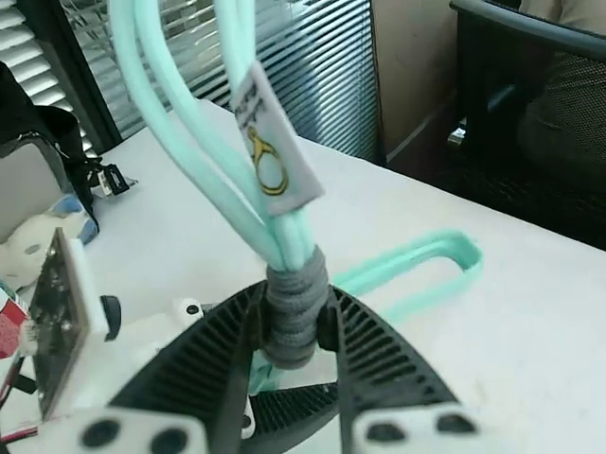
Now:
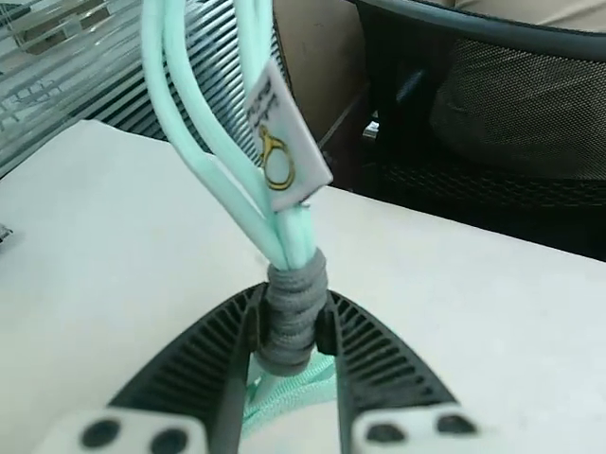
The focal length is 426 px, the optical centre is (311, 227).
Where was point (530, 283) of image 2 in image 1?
[599, 292]
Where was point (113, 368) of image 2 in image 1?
[209, 302]
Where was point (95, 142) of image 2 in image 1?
[206, 116]
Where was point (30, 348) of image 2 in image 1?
[142, 276]
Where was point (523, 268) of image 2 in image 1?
[593, 277]
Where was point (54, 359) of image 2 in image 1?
[161, 288]
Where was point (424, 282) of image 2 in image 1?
[494, 276]
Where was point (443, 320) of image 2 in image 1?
[508, 311]
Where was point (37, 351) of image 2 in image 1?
[148, 279]
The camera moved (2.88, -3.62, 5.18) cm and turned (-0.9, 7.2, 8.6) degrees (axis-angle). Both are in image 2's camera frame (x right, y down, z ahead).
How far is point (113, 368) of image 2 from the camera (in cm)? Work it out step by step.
In image 1: (209, 302)
Lens distortion: small
Corrected for the turn = (209, 302) rotated by (0.9, -7.2, -8.6) degrees = (163, 317)
Shift in y = 317 - 368 = -51 px
Pixels from centre = 317 - 227 = 90 px
Depth = (focal length * move down - pixels from centre * move ahead) / shift = (426 * (-3.62) - 90 * 5.18) / (-51) = (-1542.12 - 466.2) / (-51) = -2008.32 / (-51) = 39.4 cm
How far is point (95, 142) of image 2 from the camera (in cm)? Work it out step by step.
In image 1: (206, 116)
Lens distortion: small
Corrected for the turn = (206, 116) rotated by (0.9, -7.2, -8.6) degrees = (130, 126)
Shift in x = 130 - 95 = 35 px
Pixels from centre = 130 - 311 = -181 px
Depth = (focal length * move right - pixels from centre * move ahead) / shift = (426 * 2.88 - (-181) * 5.18) / 35 = (1226.88 - (-937.58)) / 35 = 2164.46 / 35 = 61.8 cm
